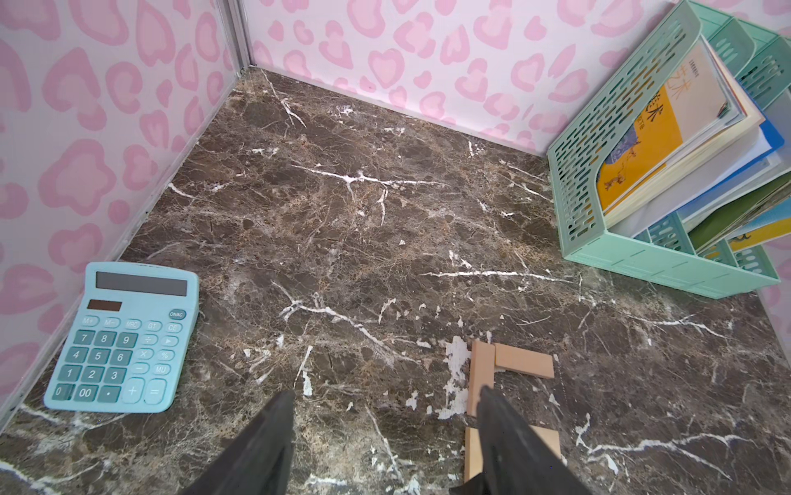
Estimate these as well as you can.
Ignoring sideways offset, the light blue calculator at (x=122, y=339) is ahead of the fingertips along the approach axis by 0.163 m.
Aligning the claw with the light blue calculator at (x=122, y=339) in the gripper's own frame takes 0.286 m left and 0.131 m down.
